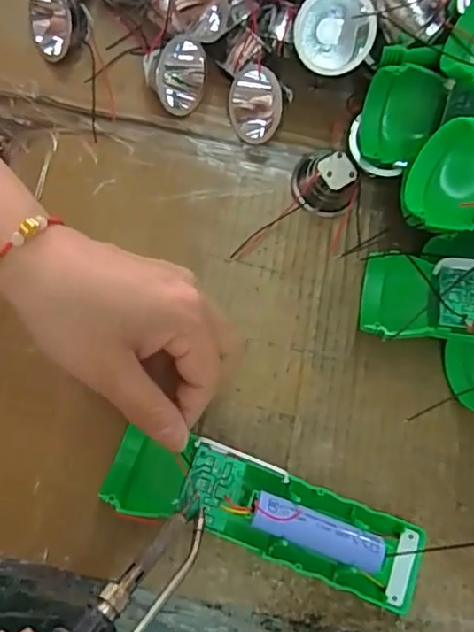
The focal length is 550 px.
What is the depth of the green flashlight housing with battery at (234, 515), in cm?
26.8
